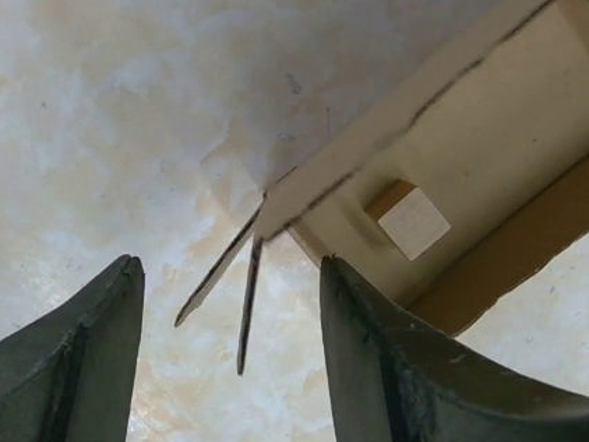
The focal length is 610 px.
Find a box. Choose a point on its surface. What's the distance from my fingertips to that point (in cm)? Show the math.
Where the fingertips would meet: pixel (230, 273), depth ≈ 14.9 cm
Box: pixel (579, 91), depth ≈ 28.9 cm
Ahead = object depth - fingertip depth = 28.9 - 14.9 = 14.0 cm
Right of the fingertips ≈ 16.9 cm
Down from the fingertips ≈ -6.9 cm
Total distance = √(ahead² + right² + down²) = √(14.0² + 16.9² + (-6.9)²) = 23.0 cm
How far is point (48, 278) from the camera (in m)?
0.297
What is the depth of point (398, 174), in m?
0.293
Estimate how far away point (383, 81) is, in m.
0.286
